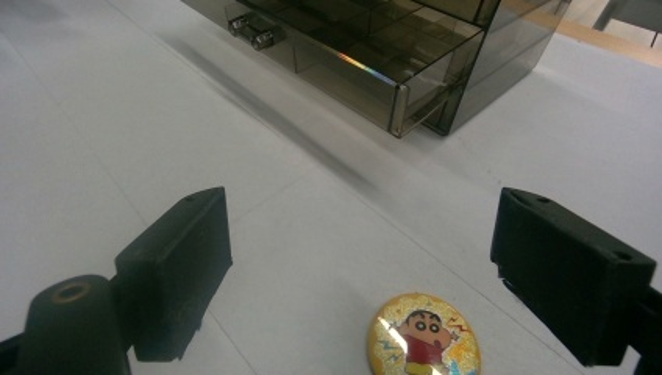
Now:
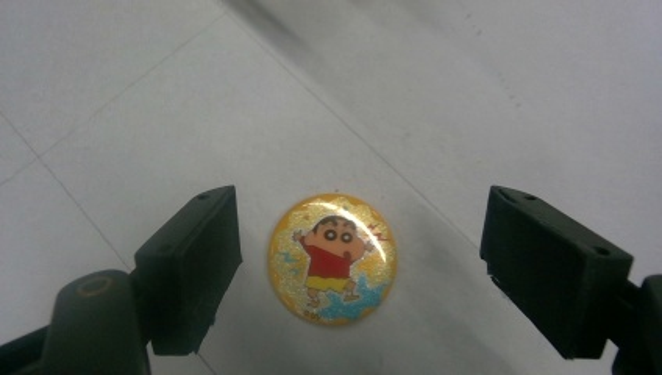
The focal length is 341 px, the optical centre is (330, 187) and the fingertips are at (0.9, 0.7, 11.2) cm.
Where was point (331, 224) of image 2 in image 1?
[420, 317]
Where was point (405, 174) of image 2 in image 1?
[468, 279]
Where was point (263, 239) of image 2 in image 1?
[360, 332]
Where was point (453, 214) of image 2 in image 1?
[516, 314]
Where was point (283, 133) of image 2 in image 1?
[368, 247]
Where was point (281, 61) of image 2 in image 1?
[361, 198]
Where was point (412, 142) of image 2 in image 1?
[469, 257]
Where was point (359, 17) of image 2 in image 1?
[413, 171]
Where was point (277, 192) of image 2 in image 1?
[370, 293]
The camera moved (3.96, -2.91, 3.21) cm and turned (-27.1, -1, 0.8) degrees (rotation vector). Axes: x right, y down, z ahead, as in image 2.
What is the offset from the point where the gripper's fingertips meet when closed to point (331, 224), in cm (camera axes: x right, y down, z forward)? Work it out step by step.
In image 1: (420, 317)
Lens distortion: small
With the camera's turn undone = (420, 317) rotated by (27.1, 1, -0.8) degrees = (422, 149)
Shift in x = 422 − 331 = 91 px
Pixels from centre = 422 − 330 = 92 px
Depth = (focal length × move right − pixels from centre × move ahead) / shift = (341 × 3.96 − 92 × 3.21) / 91 = (1350.36 − 295.32) / 91 = 1055.04 / 91 = 11.6 cm
Right of the camera = (x − centre x) × depth / focal length = (331 − 330) × 11.6 / 341 = 0.0 cm
Down from the camera = (y − centre y) × depth / focal length = (224 − 187) × 11.6 / 341 = 1.3 cm
From the fingertips = (right, down, depth) − fingertips = (0.0, 1.3, 11.6) − (0.9, 0.7, 11.2) = (-0.9, 0.6, 0.4) cm
Between the fingers? yes
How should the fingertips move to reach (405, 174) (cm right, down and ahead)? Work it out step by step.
In image 1: (468, 279)
Lens distortion: small
With the camera's turn undone = (468, 279) rotated by (27.1, 1, -0.8) degrees = (474, 113)
Shift in x = 474 − 405 = 69 px
Pixels from centre = 474 − 330 = 144 px
Depth = (focal length × move right − pixels from centre × move ahead) / shift = (341 × 3.96 − 144 × 3.21) / 69 = (1350.36 − 462.24) / 69 = 888.12 / 69 = 12.9 cm
Right of the camera = (x − centre x) × depth / focal length = (405 − 330) × 12.9 / 341 = 2.8 cm
Down from the camera = (y − centre y) × depth / focal length = (174 − 187) × 12.9 / 341 = -0.5 cm
From the fingertips = (right, down, depth) − fingertips = (2.8, -0.5, 12.9) − (0.9, 0.7, 11.2) = (1.9, -1.2, 1.7) cm
Between the fingers? no
